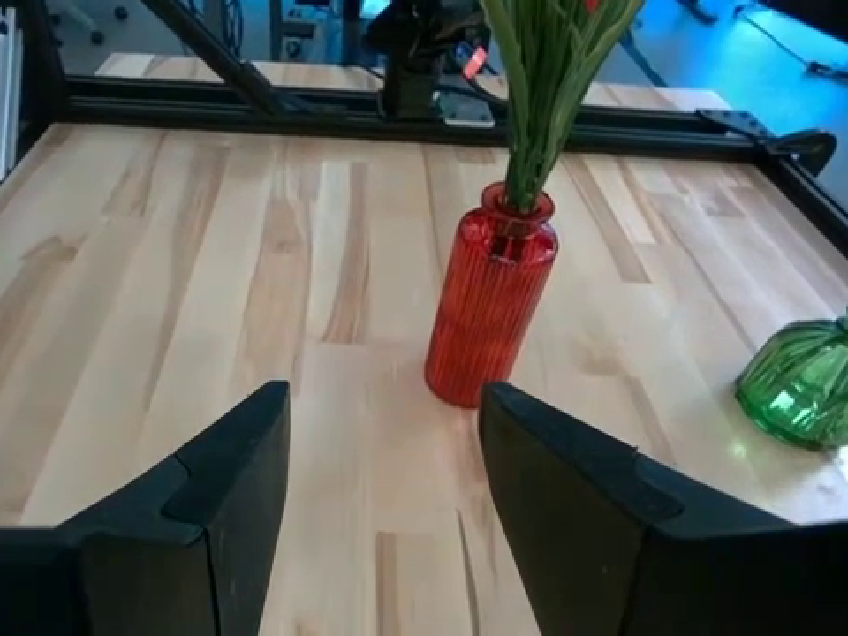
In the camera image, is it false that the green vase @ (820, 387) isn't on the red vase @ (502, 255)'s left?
no
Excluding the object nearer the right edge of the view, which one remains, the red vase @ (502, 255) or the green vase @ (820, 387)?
the red vase
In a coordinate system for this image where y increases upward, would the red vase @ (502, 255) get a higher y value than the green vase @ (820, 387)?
yes
